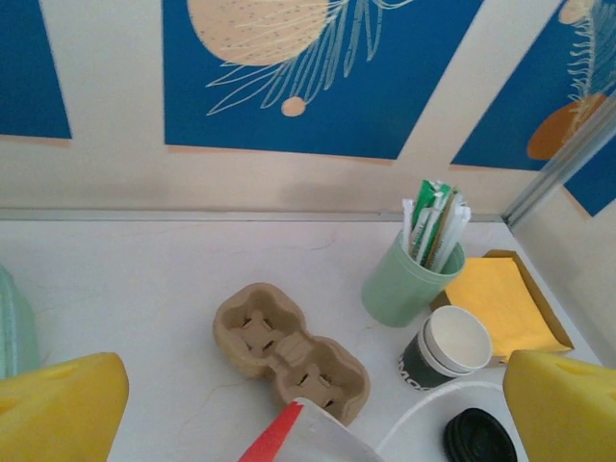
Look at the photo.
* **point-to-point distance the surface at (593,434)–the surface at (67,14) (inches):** 21.9
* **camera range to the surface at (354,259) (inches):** 27.8
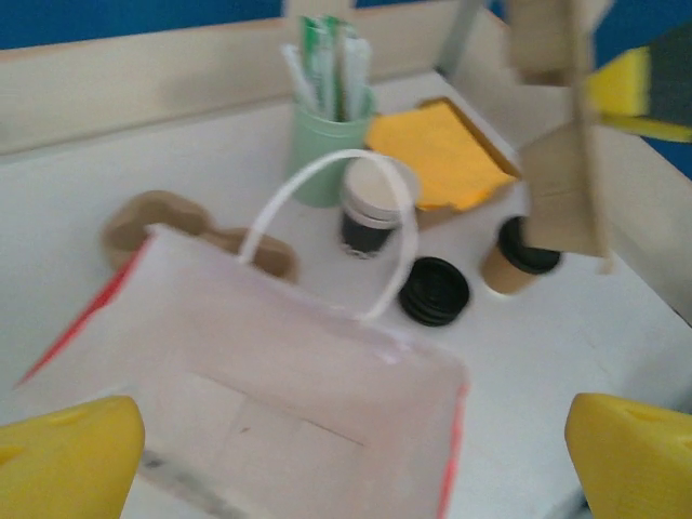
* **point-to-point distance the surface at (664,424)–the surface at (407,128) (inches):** 26.5
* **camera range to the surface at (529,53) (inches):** 9.7
